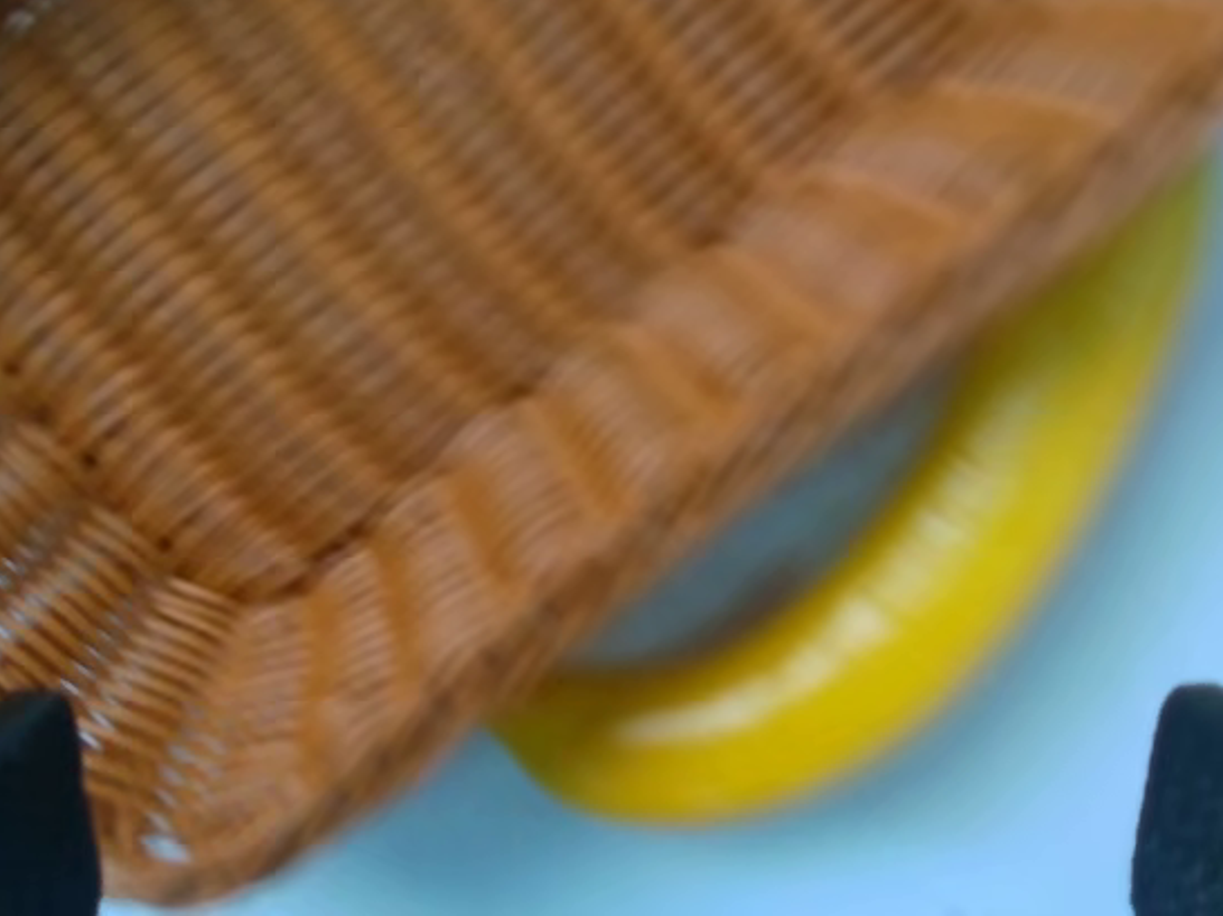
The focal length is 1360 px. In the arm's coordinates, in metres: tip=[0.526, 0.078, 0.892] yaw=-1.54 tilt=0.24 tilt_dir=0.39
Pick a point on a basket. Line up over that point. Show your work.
Basket: at (585, 424)
Spot straight below the gripper: (613, 495)
Offset right in the image: about -0.006 m
Offset up in the image: about 0.001 m
Image right, in the arm's axes = (cos(yaw), sin(yaw)) = (cos(-1.54), sin(-1.54)) = (0.031, -1.000)
Image up, in the arm's axes = (-sin(yaw), cos(yaw)) = (1.000, 0.031)
Move = offset right * image right + offset up * image up = -0.006 * (0.031, -1.000) + 0.001 * (1.000, 0.031) = (0.001, 0.006) m
Goal = tip + move = (0.526, 0.078) + (0.001, 0.006) = (0.527, 0.084) m
Length of the move = sqrt(0.001^2 + 0.006^2) = 0.006 m
Lined up before moving (within 0.02 m)? 0.006 < 0.02, so yes
